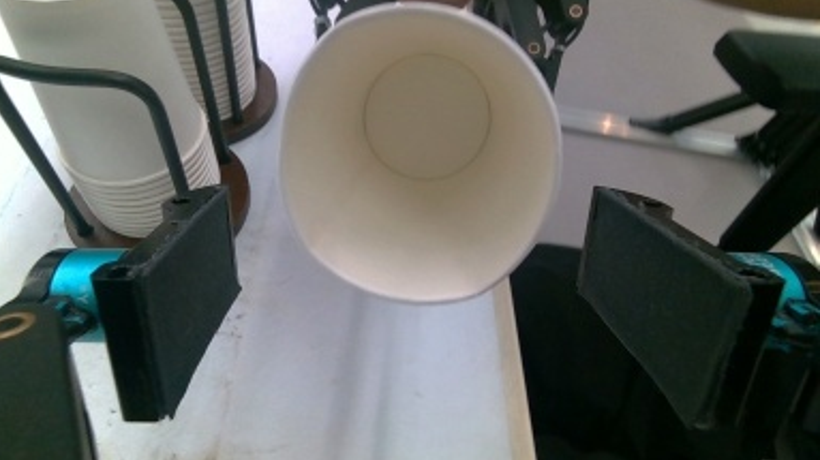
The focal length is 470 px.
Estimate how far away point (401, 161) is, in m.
0.161
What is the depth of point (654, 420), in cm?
35.8
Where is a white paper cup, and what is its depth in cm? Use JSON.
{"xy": [386, 95], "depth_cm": 14.9}
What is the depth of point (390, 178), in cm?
16.0
